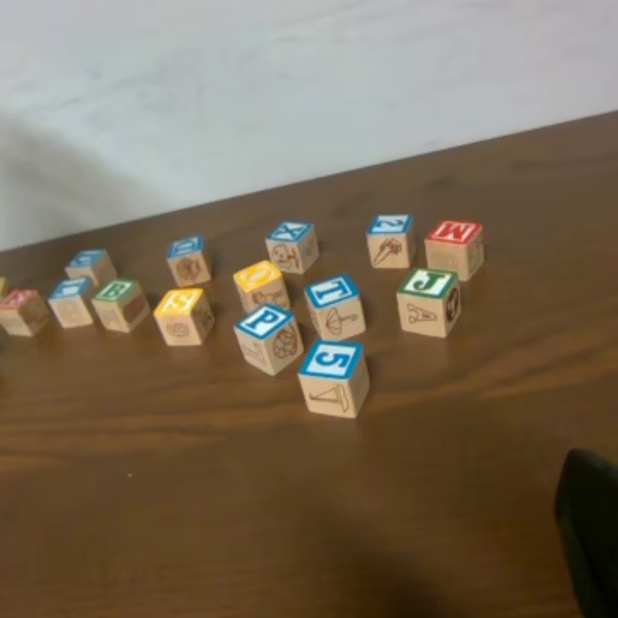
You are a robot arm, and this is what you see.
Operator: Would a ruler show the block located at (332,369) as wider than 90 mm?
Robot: no
